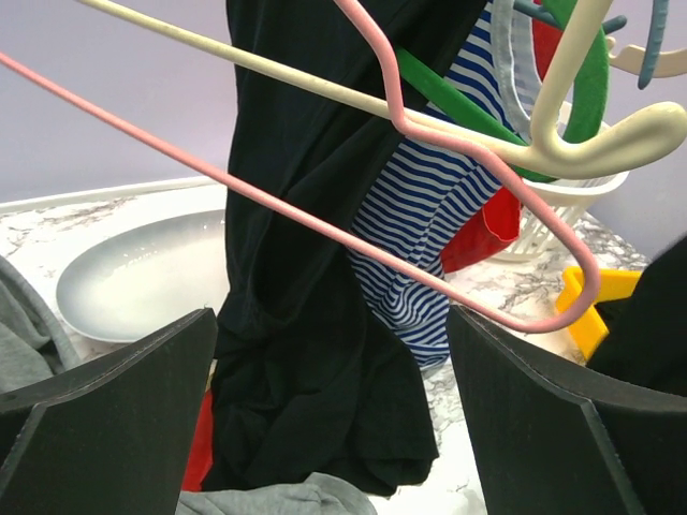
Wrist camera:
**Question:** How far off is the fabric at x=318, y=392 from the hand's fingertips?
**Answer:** It's 22.9cm.

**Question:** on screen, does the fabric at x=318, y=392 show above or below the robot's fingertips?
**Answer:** In the photo, the fabric at x=318, y=392 is below the robot's fingertips.

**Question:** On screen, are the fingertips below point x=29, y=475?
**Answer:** No.

